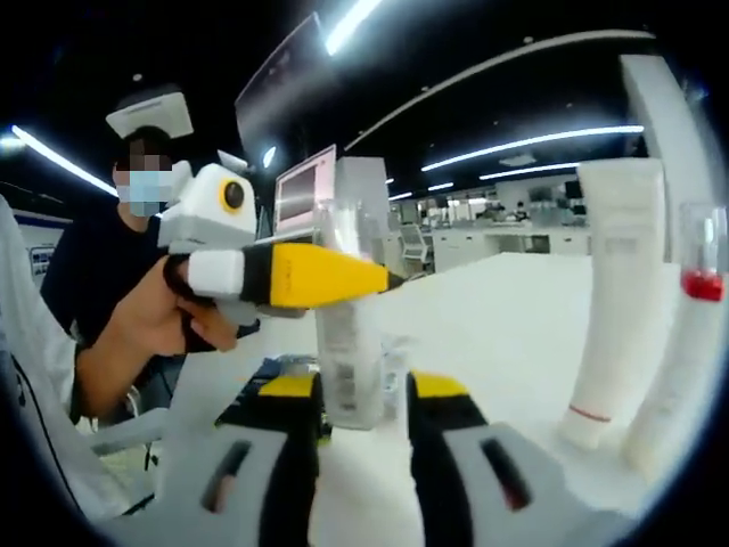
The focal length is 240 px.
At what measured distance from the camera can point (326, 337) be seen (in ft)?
0.349

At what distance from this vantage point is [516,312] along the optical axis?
34.6 cm

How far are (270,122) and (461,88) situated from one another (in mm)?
2976

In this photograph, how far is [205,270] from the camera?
10.0 cm

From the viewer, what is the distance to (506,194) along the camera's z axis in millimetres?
4696

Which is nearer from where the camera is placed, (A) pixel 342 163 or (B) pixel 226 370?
(B) pixel 226 370

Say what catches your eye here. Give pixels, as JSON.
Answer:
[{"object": "white tube", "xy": [609, 309]}, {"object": "red-banded bottle", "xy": [684, 342]}]

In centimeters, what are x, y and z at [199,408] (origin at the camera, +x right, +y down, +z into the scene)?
(-18.3, 15.3, 18.8)

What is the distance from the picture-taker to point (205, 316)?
0.149 m

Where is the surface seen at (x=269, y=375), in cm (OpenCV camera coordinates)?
(-11.6, 12.8, 26.0)

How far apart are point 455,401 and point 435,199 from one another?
18.180 feet

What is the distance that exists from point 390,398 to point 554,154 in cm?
571.2

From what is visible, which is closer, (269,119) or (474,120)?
(269,119)

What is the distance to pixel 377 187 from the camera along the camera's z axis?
495.3 centimetres

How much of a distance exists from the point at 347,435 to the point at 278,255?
15.9 centimetres

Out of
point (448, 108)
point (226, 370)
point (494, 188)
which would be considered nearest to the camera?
point (226, 370)

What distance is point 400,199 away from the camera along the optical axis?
5376mm

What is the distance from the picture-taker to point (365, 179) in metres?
4.876
